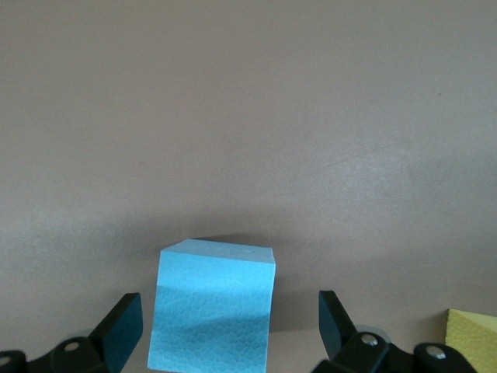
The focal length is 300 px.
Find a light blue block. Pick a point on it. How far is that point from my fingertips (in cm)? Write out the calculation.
Where the fingertips would meet: pixel (230, 297), depth ≈ 16.4 cm
Light blue block: pixel (214, 285), depth ≈ 15.0 cm
Forward = object depth - fingertip depth = 15.0 - 16.4 = -1.4 cm
Right of the fingertips ≈ -0.7 cm
Down from the fingertips ≈ -1.1 cm
Total distance = sqrt(forward^2 + right^2 + down^2) = sqrt((-1.4)^2 + (-0.7)^2 + (-1.1)^2) = 1.9 cm
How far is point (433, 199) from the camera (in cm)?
20.7
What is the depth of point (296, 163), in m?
0.213
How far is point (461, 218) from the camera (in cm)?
20.6
